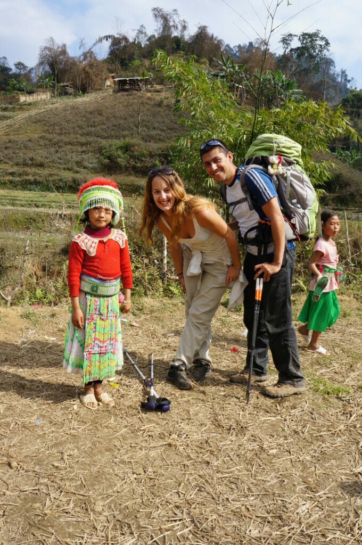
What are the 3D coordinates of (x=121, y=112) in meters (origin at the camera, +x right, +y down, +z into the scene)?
(-6.18, -16.56, 43.78)

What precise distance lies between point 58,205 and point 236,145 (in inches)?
544

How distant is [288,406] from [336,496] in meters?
0.96

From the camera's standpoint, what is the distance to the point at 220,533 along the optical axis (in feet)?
6.81

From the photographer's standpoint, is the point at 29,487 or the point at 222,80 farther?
the point at 222,80

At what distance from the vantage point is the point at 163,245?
286 inches

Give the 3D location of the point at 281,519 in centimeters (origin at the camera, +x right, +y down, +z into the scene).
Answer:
(51, 126, 217)

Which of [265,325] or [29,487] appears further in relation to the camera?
[265,325]

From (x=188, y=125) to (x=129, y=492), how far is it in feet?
18.6

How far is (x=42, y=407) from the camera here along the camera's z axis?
3225mm

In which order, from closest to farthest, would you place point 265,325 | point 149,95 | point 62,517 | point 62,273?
point 62,517, point 265,325, point 62,273, point 149,95

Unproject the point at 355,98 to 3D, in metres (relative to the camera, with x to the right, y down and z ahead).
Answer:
(19.81, -19.75, 48.06)

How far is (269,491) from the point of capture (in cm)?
237

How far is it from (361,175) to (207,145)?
33.1m

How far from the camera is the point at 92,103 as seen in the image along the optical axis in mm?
47406

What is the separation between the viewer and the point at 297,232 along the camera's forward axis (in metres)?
3.20

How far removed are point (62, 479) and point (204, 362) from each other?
1.63m

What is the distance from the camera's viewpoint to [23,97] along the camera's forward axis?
169ft

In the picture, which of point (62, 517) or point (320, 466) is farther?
point (320, 466)

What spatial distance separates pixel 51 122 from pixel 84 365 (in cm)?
4389

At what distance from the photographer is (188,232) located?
11.1 ft

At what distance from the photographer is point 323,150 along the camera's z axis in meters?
6.10

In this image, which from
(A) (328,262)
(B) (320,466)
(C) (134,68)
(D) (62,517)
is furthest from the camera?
(C) (134,68)
